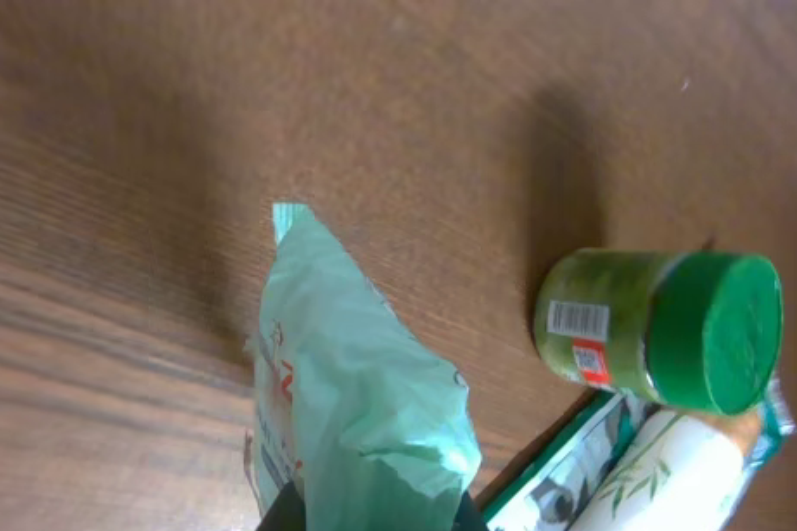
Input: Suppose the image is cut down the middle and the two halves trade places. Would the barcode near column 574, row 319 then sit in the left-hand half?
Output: yes
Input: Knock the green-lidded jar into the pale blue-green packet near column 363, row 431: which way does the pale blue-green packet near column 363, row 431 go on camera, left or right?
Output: left
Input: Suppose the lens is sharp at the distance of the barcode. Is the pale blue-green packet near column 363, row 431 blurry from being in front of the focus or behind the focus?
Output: in front of the focus
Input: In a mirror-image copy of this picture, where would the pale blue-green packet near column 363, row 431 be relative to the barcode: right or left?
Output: right
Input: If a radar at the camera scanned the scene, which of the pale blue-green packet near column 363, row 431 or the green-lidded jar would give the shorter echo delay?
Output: the pale blue-green packet
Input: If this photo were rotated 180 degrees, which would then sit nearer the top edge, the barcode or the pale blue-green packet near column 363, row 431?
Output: the pale blue-green packet
